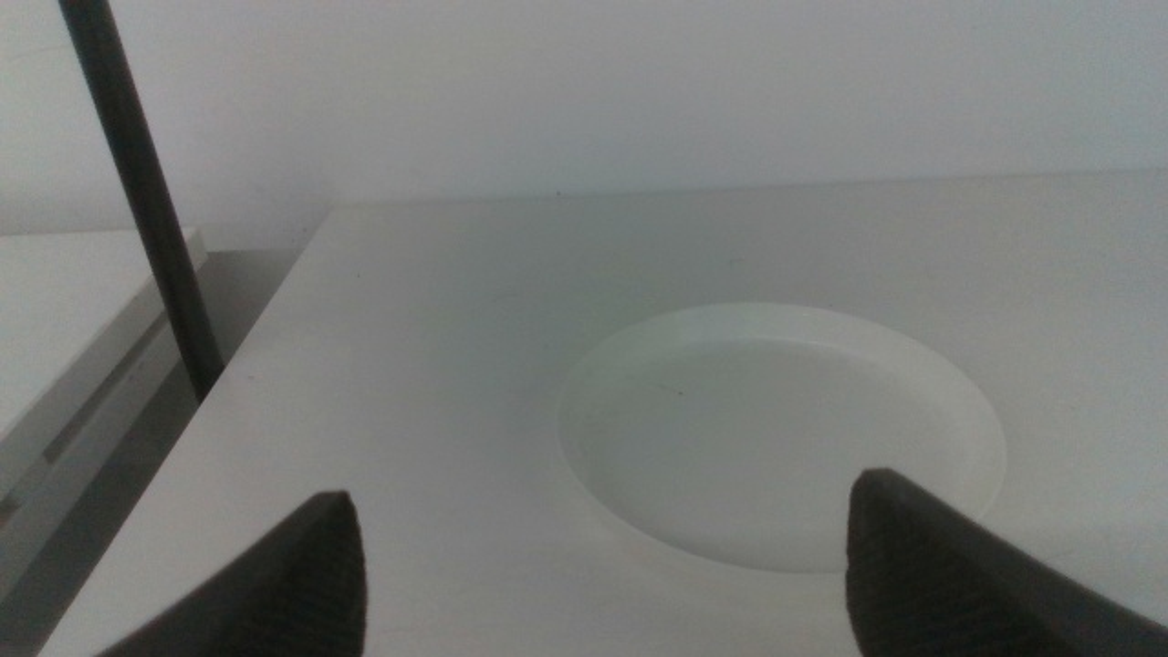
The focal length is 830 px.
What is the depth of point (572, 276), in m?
0.530
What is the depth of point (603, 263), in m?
0.546
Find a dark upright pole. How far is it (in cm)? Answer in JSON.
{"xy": [141, 192], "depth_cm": 38.9}
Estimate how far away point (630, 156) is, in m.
0.621
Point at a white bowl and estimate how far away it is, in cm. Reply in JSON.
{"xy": [782, 433], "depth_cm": 37.7}
